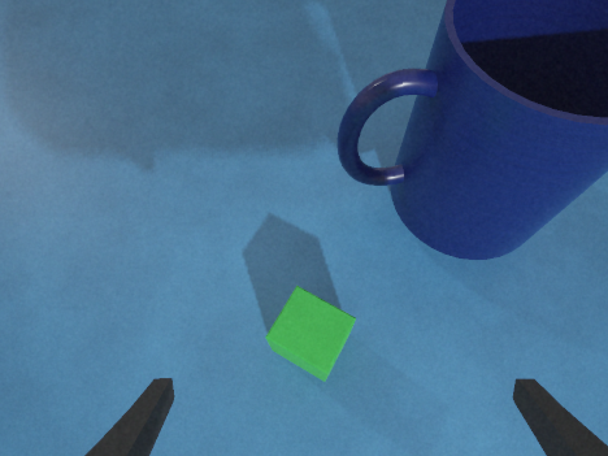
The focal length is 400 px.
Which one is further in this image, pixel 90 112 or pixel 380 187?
pixel 90 112

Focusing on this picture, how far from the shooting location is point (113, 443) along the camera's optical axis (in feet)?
0.309

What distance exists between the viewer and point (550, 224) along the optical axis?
23.2 cm

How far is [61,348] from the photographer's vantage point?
0.207 meters

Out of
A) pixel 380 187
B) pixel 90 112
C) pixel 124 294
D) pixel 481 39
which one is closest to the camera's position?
pixel 481 39

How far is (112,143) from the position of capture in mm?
263

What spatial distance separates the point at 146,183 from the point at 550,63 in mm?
232

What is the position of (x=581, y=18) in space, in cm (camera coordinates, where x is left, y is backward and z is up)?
(-12.2, -17.2, 9.2)

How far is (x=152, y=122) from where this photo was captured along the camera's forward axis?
27.0 cm

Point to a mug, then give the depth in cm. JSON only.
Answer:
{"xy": [496, 138], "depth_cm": 14.1}

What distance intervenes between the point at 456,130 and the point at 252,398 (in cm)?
15.2

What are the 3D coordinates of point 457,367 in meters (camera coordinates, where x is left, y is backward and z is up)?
(-0.077, -0.199, -0.069)

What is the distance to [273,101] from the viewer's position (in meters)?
0.276

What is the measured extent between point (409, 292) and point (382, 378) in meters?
0.047

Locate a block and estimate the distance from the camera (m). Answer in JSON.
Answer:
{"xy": [311, 333], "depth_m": 0.172}

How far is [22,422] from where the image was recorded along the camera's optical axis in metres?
0.193

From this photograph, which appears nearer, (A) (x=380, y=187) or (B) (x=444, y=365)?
(B) (x=444, y=365)

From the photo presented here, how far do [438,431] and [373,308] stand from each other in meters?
0.064

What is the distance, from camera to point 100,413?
194 millimetres
